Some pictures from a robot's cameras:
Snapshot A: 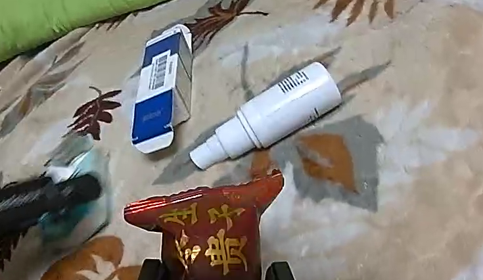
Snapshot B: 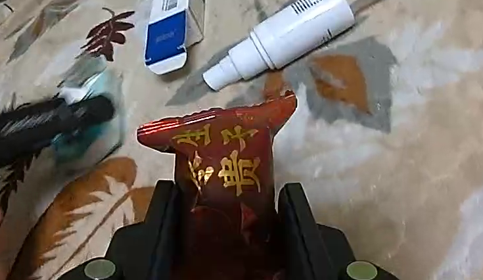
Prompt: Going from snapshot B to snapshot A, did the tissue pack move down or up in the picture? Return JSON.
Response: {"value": "down"}

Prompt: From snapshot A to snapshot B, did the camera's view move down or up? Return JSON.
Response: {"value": "down"}

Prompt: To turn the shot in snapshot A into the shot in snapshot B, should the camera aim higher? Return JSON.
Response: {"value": "no"}

